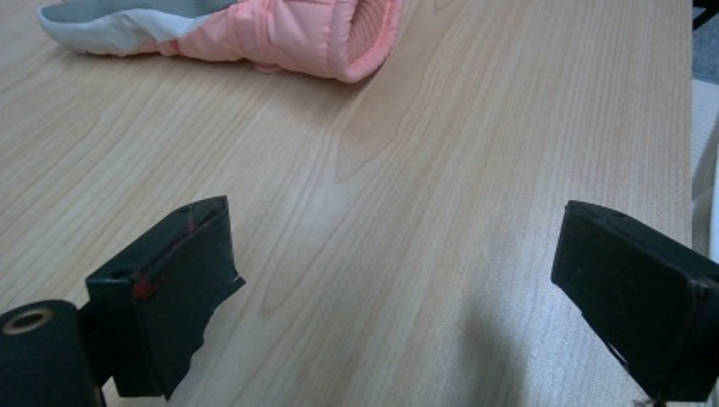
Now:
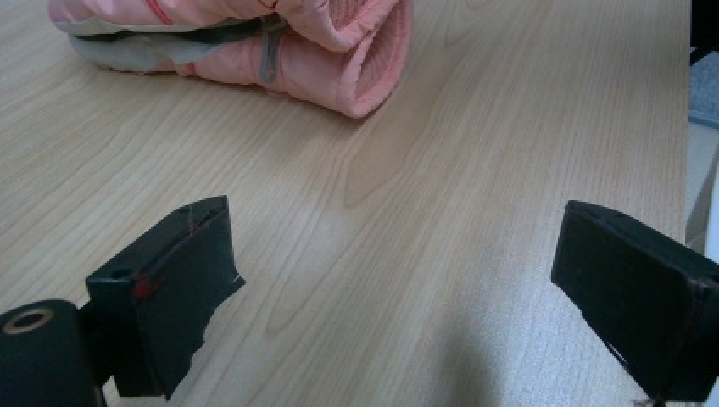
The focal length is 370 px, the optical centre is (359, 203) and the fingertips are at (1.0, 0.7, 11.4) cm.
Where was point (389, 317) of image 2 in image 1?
[387, 290]
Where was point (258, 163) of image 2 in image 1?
[246, 142]
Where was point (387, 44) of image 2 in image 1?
[376, 6]
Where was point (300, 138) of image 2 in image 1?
[289, 113]
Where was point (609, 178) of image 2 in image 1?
[611, 136]
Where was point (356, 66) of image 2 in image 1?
[346, 23]
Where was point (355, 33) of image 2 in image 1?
out of view
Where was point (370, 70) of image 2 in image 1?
[361, 32]
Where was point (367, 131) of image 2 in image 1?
[357, 102]
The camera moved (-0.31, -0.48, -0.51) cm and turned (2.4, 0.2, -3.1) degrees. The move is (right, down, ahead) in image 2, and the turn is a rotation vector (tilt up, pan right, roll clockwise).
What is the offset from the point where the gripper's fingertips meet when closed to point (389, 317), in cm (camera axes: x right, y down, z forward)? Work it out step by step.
In image 1: (387, 290)
Lens distortion: small
Corrected for the turn = (387, 290) rotated by (-2.4, -0.2, 3.1) degrees = (381, 308)
Parallax in y = 308 - 317 = -9 px, too small to triangulate
Depth ≈ 12.9 cm
Right of the camera = (x - centre x) · depth / focal length = (389 - 359) · 12.9 / 370 = 1.0 cm
Down from the camera = (y - centre y) · depth / focal length = (317 - 203) · 12.9 / 370 = 4.0 cm
From the fingertips = (right, down, depth) - fingertips = (1.0, 4.0, 12.9) - (1.0, 0.7, 11.4) = (0.0, 3.3, 1.5) cm
Would the fingertips close on that exact spot? no
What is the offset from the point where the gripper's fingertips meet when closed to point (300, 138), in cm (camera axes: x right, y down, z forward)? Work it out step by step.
In image 1: (289, 113)
Lens distortion: small
Corrected for the turn = (289, 113) rotated by (-2.4, -0.2, 3.1) degrees = (293, 126)
Parallax in y = 126 - 138 = -12 px
Pixels from centre = 126 - 203 = -77 px
Depth = (focal length · move down - pixels from centre · move ahead) / parallax = (370 · (-0.48) - (-77) · (-0.51)) / (-12) = (-177.6 - 39.27) / (-12) = -216.87 / (-12) = 18.1 cm
Right of the camera = (x - centre x) · depth / focal length = (300 - 359) · 18.1 / 370 = -2.9 cm
Down from the camera = (y - centre y) · depth / focal length = (138 - 203) · 18.1 / 370 = -3.2 cm
From the fingertips = (right, down, depth) - fingertips = (-2.9, -3.2, 18.1) - (1.0, 0.7, 11.4) = (-3.9, -3.9, 6.7) cm
Would the fingertips close on that exact spot? no
